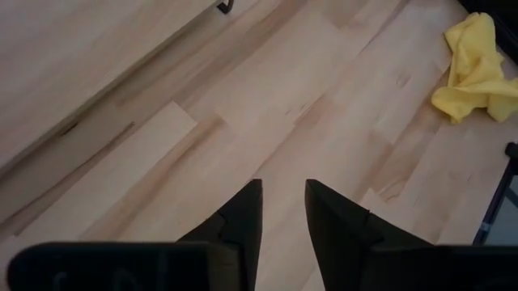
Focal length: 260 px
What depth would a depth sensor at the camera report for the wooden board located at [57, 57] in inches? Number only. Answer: 9.9
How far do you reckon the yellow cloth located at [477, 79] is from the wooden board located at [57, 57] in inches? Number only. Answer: 22.8
